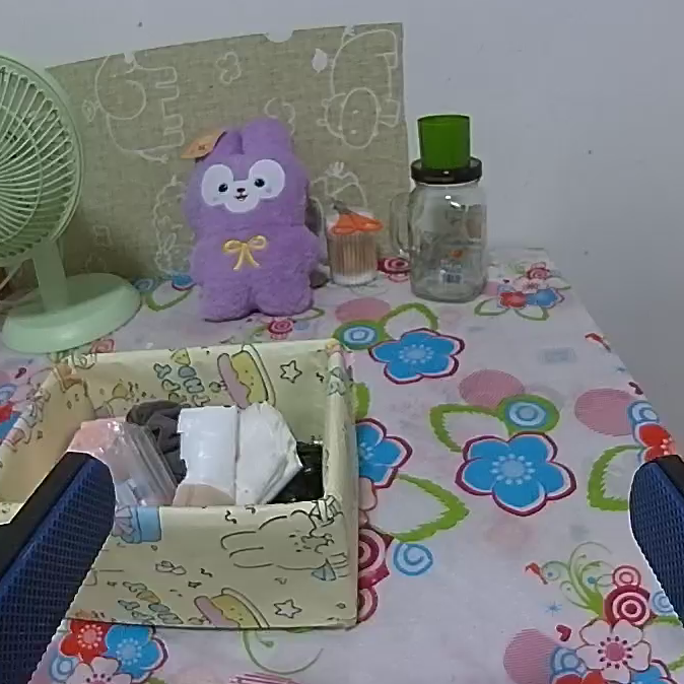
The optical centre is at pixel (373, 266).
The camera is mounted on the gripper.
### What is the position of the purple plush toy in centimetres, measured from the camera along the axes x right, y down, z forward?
(-11.7, -2.9, 62.6)

